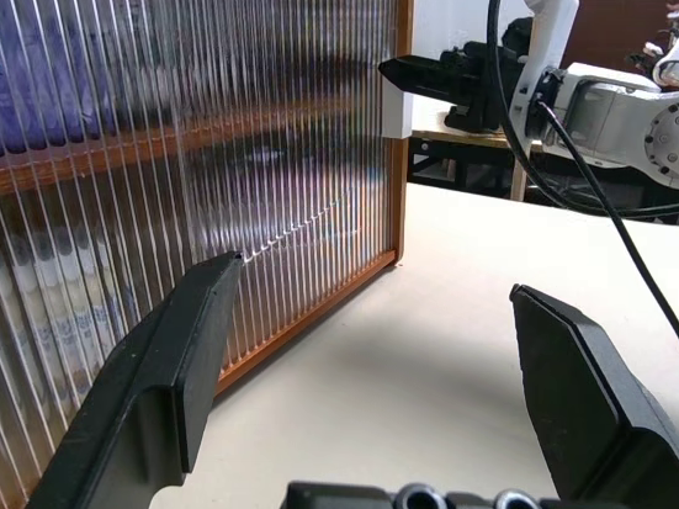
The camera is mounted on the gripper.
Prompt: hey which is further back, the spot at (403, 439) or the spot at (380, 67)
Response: The spot at (380, 67)

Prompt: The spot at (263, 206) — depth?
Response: 30.9 cm

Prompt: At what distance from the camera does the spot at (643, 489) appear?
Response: 6.8 cm

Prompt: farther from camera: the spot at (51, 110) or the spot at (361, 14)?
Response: The spot at (361, 14)

